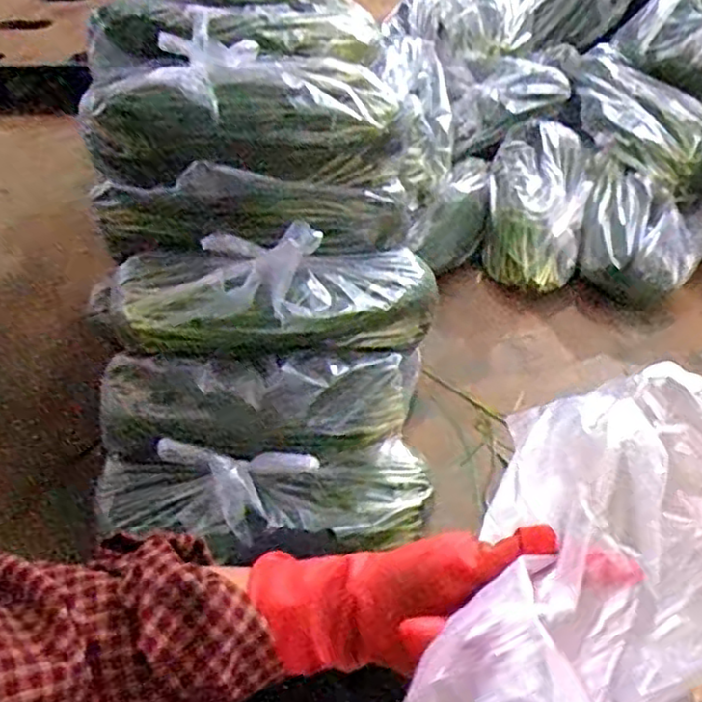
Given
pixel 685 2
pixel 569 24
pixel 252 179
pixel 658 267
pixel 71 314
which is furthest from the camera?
pixel 569 24

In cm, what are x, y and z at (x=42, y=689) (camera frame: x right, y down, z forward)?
(-14.1, 15.5, 31.9)

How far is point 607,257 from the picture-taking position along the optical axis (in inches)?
50.50

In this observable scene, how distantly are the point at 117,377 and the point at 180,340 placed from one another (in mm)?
105

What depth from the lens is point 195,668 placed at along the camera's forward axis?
361 mm

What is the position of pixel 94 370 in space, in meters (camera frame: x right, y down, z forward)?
(-0.337, 0.026, 0.914)

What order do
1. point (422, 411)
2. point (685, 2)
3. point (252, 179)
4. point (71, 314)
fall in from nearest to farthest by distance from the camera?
1. point (252, 179)
2. point (71, 314)
3. point (422, 411)
4. point (685, 2)

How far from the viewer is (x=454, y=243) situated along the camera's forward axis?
1377mm

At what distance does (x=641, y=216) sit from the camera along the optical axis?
1305 mm

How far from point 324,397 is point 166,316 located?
21.7cm

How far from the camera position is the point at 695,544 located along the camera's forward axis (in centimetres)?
38.0

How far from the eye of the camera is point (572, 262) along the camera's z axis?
1323mm

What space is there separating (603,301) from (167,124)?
0.82m

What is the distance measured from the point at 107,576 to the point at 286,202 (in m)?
0.62

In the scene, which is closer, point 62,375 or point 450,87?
point 62,375

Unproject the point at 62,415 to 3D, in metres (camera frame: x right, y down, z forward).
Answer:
(-0.382, 0.085, 0.920)

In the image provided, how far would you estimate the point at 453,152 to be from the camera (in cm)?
144.1

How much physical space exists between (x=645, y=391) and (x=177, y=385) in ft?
2.02

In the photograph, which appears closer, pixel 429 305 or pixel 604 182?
pixel 429 305

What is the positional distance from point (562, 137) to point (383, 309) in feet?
2.45

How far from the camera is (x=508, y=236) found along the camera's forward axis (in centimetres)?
135.2

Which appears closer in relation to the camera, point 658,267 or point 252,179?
point 252,179

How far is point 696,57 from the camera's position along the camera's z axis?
1.40 metres
